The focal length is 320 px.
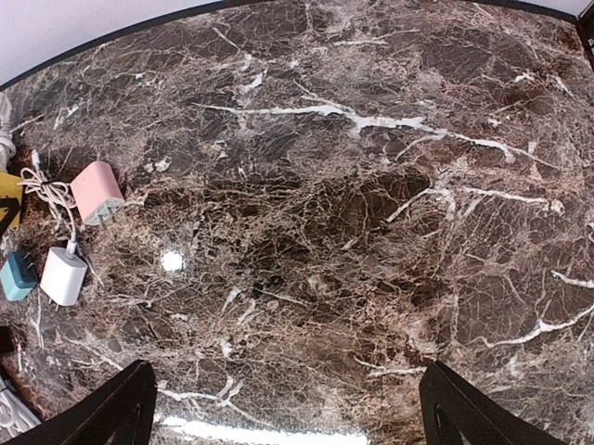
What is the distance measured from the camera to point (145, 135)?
26.8cm

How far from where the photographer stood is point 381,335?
220 mm

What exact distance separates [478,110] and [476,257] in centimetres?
12.3

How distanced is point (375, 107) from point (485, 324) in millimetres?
195

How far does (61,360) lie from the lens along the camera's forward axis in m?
0.261

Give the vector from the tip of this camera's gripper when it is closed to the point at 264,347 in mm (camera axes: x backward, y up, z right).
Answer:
(-139, -43, -18)

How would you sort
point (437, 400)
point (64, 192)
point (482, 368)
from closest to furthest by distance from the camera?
point (437, 400), point (482, 368), point (64, 192)

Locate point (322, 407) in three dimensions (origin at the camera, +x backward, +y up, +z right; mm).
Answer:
(-220, -144, 27)

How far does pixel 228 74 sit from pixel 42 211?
0.831 ft

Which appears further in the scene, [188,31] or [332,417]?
[188,31]

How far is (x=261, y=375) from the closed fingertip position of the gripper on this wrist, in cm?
15.4

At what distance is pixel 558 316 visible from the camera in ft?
0.643

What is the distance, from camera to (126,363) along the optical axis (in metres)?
0.248

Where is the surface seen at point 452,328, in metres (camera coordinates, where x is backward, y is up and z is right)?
(-0.212, -0.080, 0.125)

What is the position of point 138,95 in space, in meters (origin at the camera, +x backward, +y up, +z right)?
(-0.276, 0.128, -0.149)

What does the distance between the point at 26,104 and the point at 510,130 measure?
562mm

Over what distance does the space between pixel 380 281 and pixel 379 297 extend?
1.2 centimetres

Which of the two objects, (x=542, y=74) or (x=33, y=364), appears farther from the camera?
(x=33, y=364)

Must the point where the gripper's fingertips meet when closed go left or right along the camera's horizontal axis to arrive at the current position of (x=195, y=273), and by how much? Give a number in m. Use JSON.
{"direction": "left", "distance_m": 0.075}

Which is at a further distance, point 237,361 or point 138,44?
point 138,44

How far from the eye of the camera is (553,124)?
21.2 cm

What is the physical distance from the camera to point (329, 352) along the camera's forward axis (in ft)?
0.737

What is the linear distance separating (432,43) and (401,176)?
0.447 feet

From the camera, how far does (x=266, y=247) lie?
0.240 meters

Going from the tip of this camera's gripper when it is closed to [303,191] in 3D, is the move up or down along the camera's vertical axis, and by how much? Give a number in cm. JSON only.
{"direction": "up", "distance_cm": 7.6}

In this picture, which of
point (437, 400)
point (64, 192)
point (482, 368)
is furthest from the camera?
point (64, 192)

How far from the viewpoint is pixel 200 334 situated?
24.1 cm
